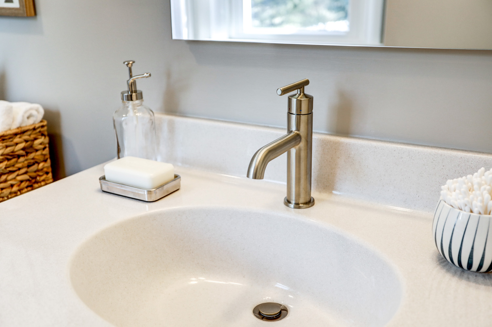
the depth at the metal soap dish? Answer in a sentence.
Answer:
It's 1.015 m away.
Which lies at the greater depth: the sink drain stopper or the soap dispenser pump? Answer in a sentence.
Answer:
It would be the soap dispenser pump.
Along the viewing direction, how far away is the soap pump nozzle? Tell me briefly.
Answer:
Roughly 1.071 m from the viewpoint.
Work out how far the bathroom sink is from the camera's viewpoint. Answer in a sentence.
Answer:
It's 1.006 m away.
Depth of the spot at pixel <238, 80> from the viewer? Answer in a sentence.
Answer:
The depth is 1.063 m.
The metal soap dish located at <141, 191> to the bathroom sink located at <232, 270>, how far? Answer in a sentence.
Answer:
The distance is about 0.186 m.
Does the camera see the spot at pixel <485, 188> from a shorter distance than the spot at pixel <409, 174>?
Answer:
yep
